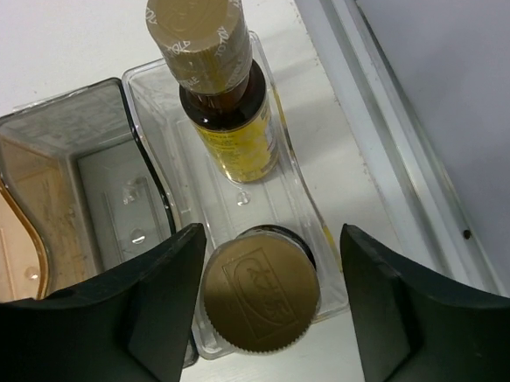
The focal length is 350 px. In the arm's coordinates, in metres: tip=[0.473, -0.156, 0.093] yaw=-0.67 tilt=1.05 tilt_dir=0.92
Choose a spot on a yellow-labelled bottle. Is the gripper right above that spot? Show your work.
Yellow-labelled bottle: at (261, 294)
Spot straight below the gripper: (270, 231)
Offset right in the image ~ 0.001 m
Offset up in the image ~ -0.018 m
Image right, in the arm's axes = (cos(yaw), sin(yaw)) = (cos(-0.67), sin(-0.67)) = (0.784, -0.621)
Image up, in the arm's axes = (-sin(yaw), cos(yaw)) = (0.621, 0.784)
Move = offset right * image right + offset up * image up = 0.001 * (0.784, -0.621) + (-0.018) * (0.621, 0.784) = (-0.010, -0.015) m
Target = tip + move = (0.473, -0.156) + (-0.010, -0.015) = (0.463, -0.171) m
Length of the move = sqrt((-0.010)**2 + (-0.015)**2) = 0.018 m
Lined up (within 0.02 m)? 0.018 < 0.02, so yes
